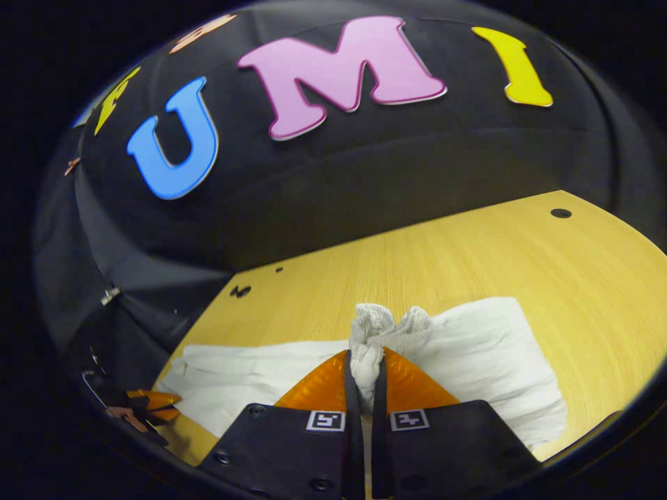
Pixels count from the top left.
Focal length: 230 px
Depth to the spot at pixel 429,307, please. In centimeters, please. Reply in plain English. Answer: The spot at pixel 429,307 sits 24.3 cm from the camera.
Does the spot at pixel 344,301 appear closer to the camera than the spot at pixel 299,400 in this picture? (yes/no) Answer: No
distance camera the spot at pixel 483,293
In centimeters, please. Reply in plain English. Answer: The distance from the camera to the spot at pixel 483,293 comes out to 22.1 cm.
